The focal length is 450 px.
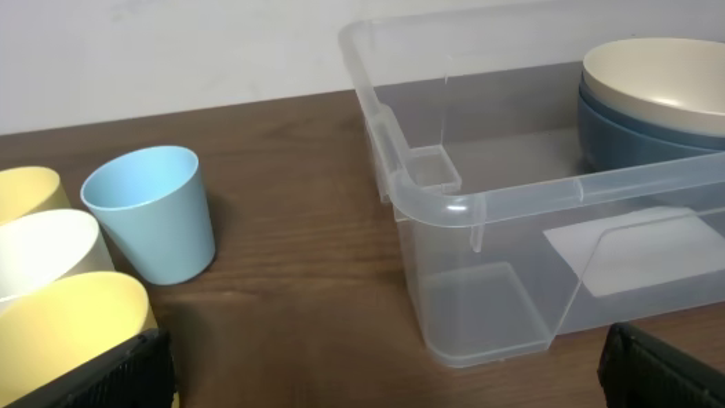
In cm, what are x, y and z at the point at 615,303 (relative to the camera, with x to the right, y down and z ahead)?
(14.9, 5.9, 25.8)

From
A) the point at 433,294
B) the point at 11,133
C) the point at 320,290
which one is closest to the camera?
the point at 433,294

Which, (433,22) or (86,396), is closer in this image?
(86,396)

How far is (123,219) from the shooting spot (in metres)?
0.289

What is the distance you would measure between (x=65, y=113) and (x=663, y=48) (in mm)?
681

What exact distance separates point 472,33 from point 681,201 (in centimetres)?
25.1

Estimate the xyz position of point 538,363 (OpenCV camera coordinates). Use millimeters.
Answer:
(106, 95, 266)

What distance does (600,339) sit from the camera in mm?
269

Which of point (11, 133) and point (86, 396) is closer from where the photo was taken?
point (86, 396)

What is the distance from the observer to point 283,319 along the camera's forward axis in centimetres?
31.0

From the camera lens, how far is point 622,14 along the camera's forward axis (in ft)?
1.330

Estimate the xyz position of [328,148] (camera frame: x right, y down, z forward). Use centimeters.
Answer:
(-3.6, -6.1, 48.7)

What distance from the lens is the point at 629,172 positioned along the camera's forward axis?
0.189m

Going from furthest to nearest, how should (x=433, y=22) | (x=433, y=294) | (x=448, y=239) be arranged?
(x=433, y=22)
(x=433, y=294)
(x=448, y=239)

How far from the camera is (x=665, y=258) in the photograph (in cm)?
23.2

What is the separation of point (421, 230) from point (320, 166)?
0.278m

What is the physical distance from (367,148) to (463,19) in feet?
0.532

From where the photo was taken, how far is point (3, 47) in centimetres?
52.1

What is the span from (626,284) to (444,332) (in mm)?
105

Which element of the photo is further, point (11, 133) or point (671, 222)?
point (11, 133)

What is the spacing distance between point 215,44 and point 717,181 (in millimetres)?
526

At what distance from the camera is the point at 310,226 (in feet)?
1.264

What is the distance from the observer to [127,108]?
22.89 inches
